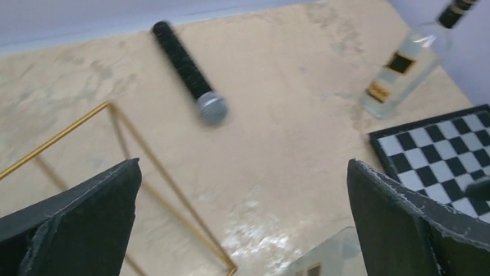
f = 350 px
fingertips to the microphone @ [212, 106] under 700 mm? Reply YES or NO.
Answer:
YES.
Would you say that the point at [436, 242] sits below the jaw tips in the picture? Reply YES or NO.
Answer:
YES.
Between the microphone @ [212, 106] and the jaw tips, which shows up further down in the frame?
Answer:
The jaw tips.
